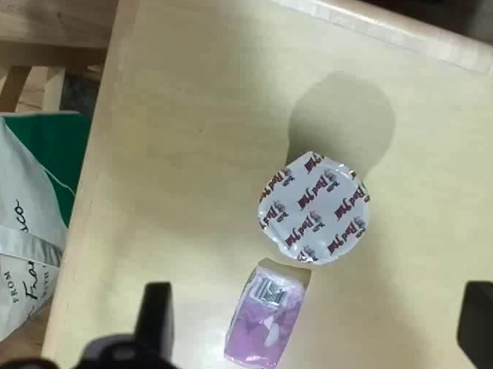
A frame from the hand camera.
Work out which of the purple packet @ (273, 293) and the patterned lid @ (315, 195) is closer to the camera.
The patterned lid, by the look of it.
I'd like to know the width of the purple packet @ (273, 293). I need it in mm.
65mm or so.
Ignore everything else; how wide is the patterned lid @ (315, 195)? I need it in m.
Around 0.093m, I'd say.
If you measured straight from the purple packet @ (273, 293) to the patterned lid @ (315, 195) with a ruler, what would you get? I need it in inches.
Estimated: 5.7in.
